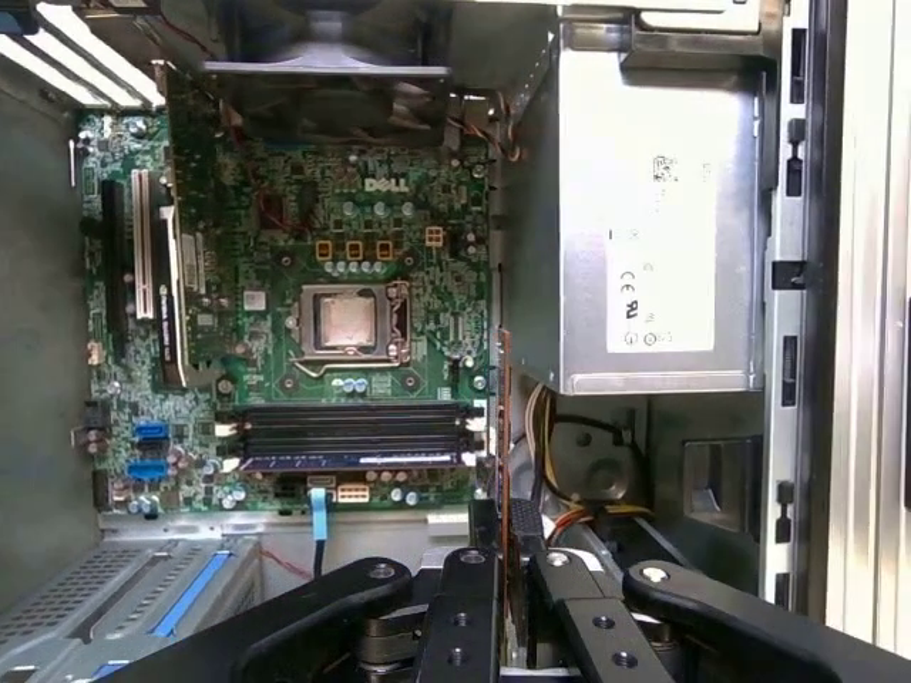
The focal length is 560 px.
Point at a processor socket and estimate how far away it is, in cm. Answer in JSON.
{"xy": [349, 323], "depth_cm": 34.4}
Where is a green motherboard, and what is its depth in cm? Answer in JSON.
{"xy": [330, 263], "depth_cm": 33.9}
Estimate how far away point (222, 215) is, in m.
0.325
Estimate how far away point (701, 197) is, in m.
0.214
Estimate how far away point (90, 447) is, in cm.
33.0
